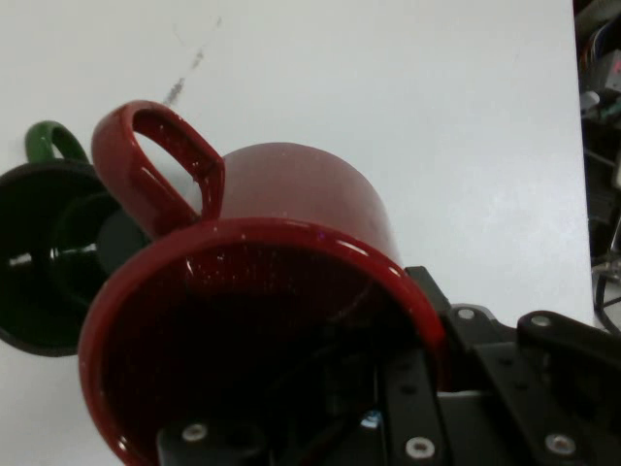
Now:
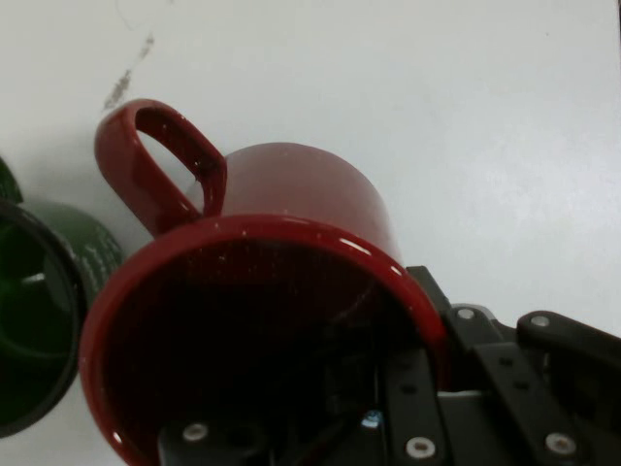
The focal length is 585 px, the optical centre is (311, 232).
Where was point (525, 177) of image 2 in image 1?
[499, 171]
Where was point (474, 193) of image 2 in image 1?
[459, 184]
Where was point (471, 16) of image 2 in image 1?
[457, 42]
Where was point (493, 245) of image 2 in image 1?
[473, 226]
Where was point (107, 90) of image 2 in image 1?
[165, 93]
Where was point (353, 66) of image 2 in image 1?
[362, 79]
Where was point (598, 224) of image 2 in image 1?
[558, 211]
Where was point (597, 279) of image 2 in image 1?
[558, 256]
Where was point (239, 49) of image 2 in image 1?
[271, 64]
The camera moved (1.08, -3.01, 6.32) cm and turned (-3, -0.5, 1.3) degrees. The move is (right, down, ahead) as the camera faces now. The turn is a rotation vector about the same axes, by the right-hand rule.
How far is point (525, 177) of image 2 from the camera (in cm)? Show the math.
Same point in image 1: (499, 171)
Lens distortion: small
Corrected for the turn = (499, 171) rotated by (3, 0.5, -1.3) degrees = (504, 135)
Disparity in y = 135 − 177 = -42 px
Pixels from centre = 135 − 232 = -97 px
Depth = (focal length × move down − pixels from centre × move ahead) / disparity = (585 × (-3.01) − (-97) × 6.32) / (-42) = (-1760.85 − (-613.04)) / (-42) = -1147.81 / (-42) = 27.3 cm
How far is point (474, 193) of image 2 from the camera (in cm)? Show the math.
Same point in image 1: (459, 184)
Lens distortion: small
Corrected for the turn = (459, 184) rotated by (3, 0.5, -1.3) degrees = (464, 149)
Disparity in y = 149 − 193 = -44 px
Pixels from centre = 149 − 232 = -83 px
Depth = (focal length × move down − pixels from centre × move ahead) / disparity = (585 × (-3.01) − (-83) × 6.32) / (-44) = (-1760.85 − (-524.56)) / (-44) = -1236.29 / (-44) = 28.1 cm
